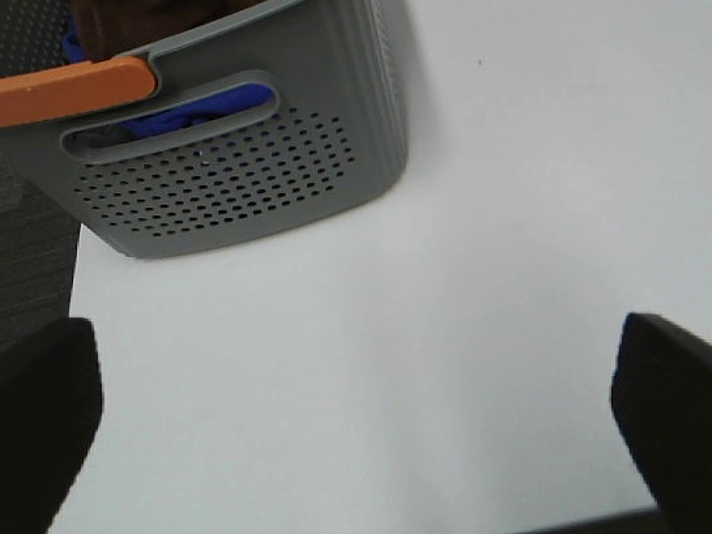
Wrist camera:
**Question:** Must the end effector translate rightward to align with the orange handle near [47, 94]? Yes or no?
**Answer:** No.

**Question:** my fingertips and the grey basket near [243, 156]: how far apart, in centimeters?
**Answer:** 27.4 cm.

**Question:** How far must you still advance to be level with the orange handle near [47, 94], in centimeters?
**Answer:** 20.7 cm.

